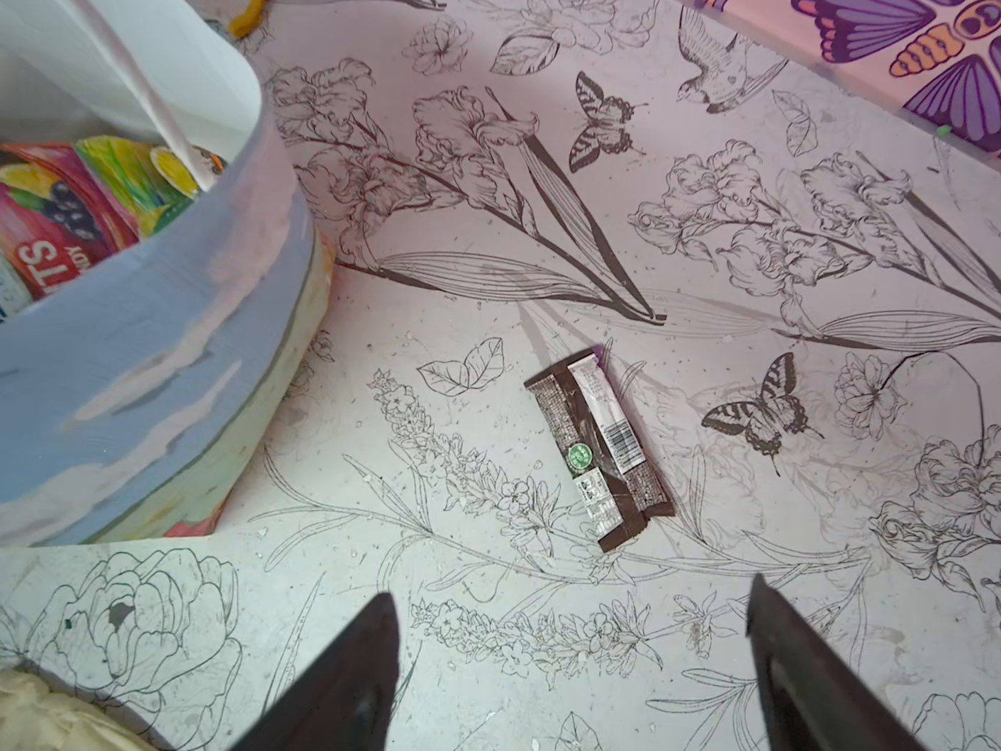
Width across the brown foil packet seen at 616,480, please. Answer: 5.1 centimetres
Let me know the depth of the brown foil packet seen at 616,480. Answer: 33.1 centimetres
